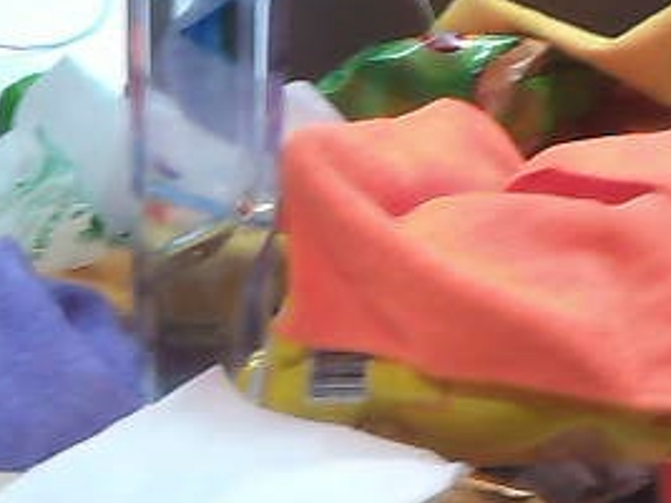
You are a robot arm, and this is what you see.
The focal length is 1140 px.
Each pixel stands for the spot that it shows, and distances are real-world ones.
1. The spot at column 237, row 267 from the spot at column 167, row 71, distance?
~8.7 centimetres
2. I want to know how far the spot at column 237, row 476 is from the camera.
~38.2 centimetres
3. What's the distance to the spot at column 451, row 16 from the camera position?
~66.9 centimetres
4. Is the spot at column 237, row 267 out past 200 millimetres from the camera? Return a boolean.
true
